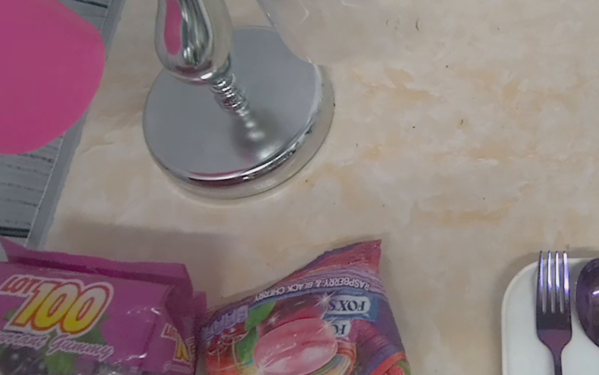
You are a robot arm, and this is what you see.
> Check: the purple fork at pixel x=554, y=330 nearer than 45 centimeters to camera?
Yes.
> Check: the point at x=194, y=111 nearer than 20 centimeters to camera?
No.
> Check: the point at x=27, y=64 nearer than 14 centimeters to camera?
No.
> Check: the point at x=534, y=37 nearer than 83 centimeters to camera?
Yes.
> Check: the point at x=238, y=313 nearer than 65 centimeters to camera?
Yes.
